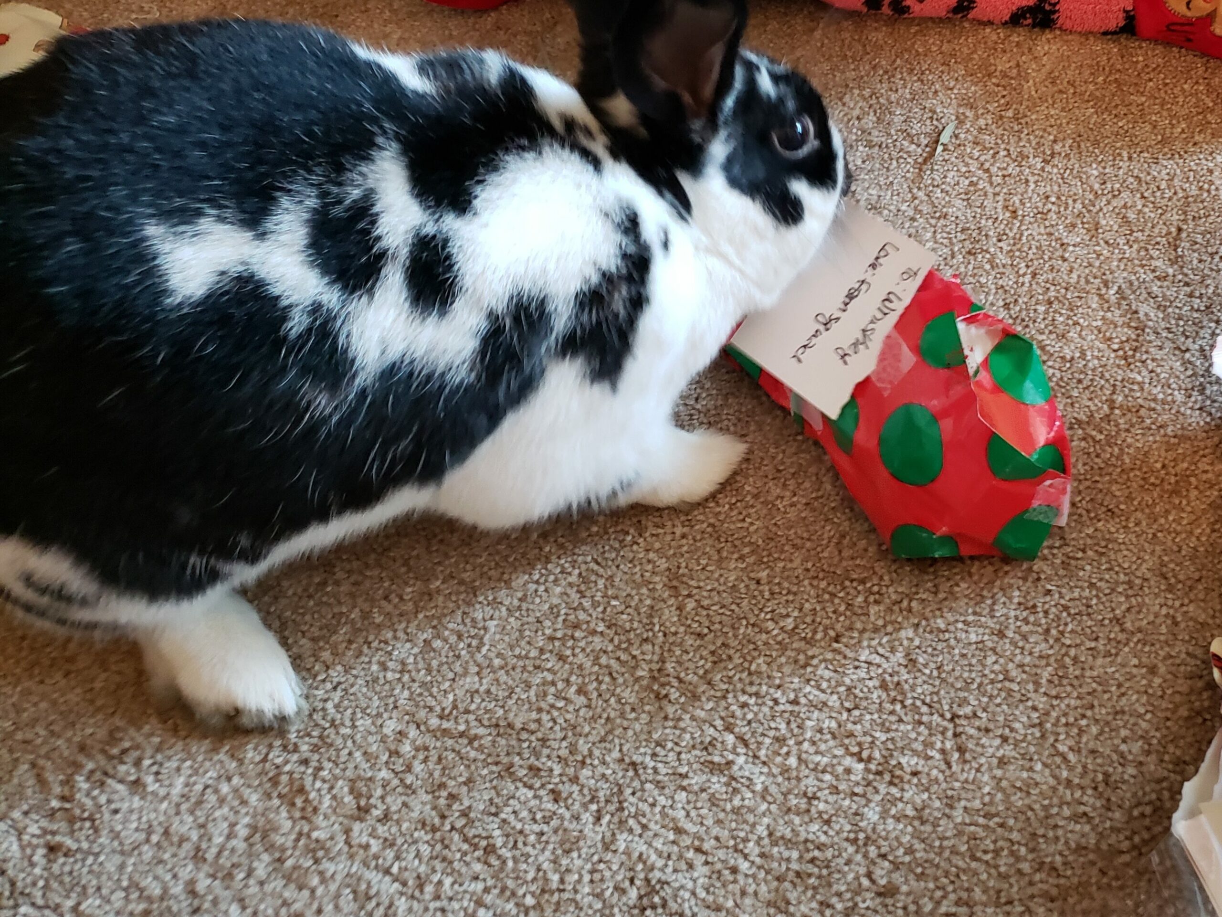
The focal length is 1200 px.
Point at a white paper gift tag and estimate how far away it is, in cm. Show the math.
Pixel: (837, 311)
Edge pixels: (784, 382), (898, 232)
Apparent size = √((898 - 784)² + (382 - 232)²) = 188 px
Real size ≈ 8.8 cm
Distance from the camera = focal length × real size / apparent size = 1200 × 8.8 / 188 = 56.2 cm
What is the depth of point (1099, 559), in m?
0.562
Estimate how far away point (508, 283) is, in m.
0.452
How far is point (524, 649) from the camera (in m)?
0.563
